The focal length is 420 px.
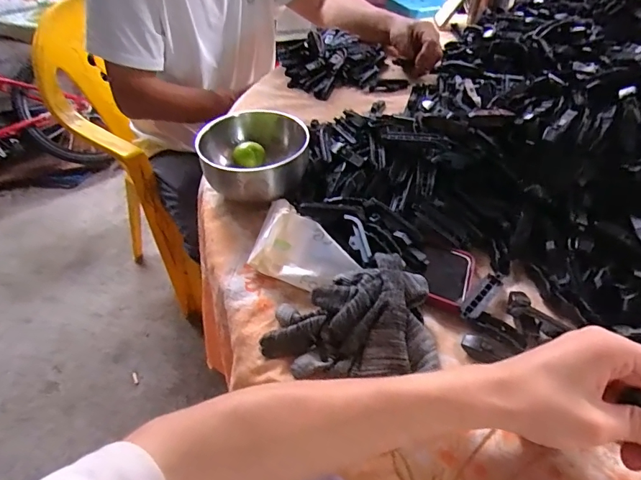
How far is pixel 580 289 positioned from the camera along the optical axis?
408 mm

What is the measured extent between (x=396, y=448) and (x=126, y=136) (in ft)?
5.12

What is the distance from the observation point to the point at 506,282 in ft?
1.41

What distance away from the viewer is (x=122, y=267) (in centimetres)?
152.8

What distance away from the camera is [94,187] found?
1999mm

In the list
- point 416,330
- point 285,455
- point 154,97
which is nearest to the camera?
point 285,455

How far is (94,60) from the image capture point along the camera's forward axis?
1.39 metres

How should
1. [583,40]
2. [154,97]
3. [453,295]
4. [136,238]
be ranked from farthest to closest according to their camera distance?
1. [136,238]
2. [154,97]
3. [583,40]
4. [453,295]

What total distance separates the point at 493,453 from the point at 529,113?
1.172ft

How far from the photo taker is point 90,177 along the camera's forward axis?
1.97 metres

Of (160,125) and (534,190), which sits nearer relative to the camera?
(534,190)

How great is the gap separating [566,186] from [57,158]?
7.465 ft

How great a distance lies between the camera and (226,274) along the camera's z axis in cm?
43.5

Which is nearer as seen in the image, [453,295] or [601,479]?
[601,479]

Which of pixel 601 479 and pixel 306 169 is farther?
pixel 306 169

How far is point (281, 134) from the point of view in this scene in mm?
511

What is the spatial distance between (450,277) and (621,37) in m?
0.38

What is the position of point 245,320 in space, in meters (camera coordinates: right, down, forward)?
(-0.070, 0.076, 0.394)

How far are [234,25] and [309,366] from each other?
941 millimetres

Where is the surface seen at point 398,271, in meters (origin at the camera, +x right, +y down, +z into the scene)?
(0.068, 0.027, 0.365)

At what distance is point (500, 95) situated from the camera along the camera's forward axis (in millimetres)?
507

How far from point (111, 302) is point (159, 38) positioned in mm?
865

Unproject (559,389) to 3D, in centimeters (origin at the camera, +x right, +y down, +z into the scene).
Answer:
(14.9, 9.4, 26.2)
